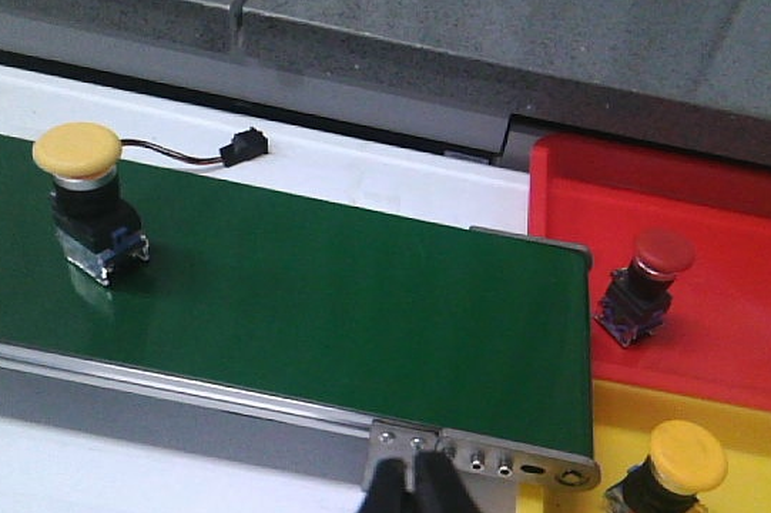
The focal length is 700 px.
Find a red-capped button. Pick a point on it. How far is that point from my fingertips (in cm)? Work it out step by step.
Where the fingertips would meet: at (425, 512), depth ≈ 11.7 cm
Red-capped button: at (663, 250), depth ≈ 43.5 cm
Forward = object depth - fingertip depth = 43.5 - 11.7 = 31.8 cm
Right of the fingertips ≈ 15.5 cm
Down from the fingertips ≈ -7.5 cm
Total distance = √(forward² + right² + down²) = √(31.8² + 15.5² + (-7.5)²) = 36.2 cm
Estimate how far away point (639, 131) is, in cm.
54.9
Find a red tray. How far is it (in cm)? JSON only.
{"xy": [764, 332], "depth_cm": 50.6}
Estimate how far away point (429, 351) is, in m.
0.37
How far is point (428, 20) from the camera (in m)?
0.56
